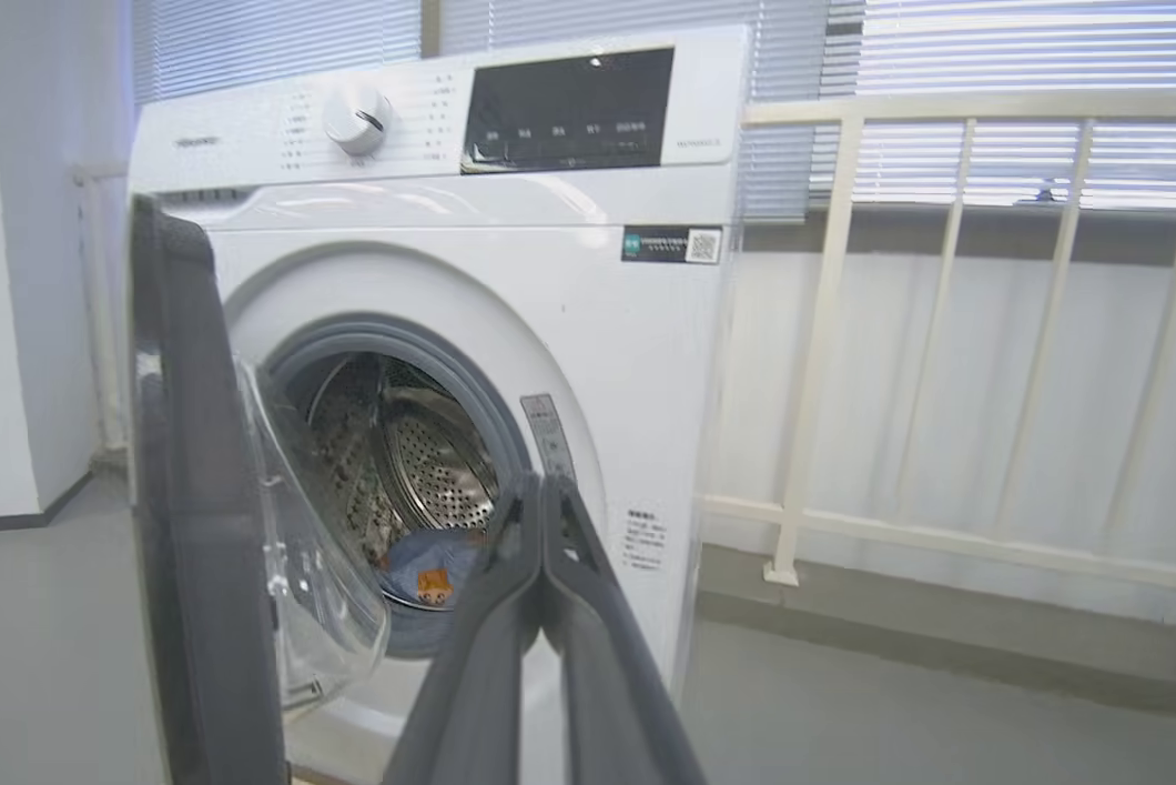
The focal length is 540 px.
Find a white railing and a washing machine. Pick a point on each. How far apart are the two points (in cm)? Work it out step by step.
White railing: pixel (975, 545), depth ≈ 97.2 cm
Washing machine: pixel (458, 209), depth ≈ 40.9 cm
Offset in the image plane ≈ 97.1 cm
Depth offset = 97.2 − 40.9 = 56.3 cm
Distance = √(offset in the image plane² + depth offset²) = √(97.1² + 56.3²) = 112.2 cm
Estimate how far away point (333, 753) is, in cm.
53.1
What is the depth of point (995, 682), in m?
0.899
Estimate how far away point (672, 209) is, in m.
0.358
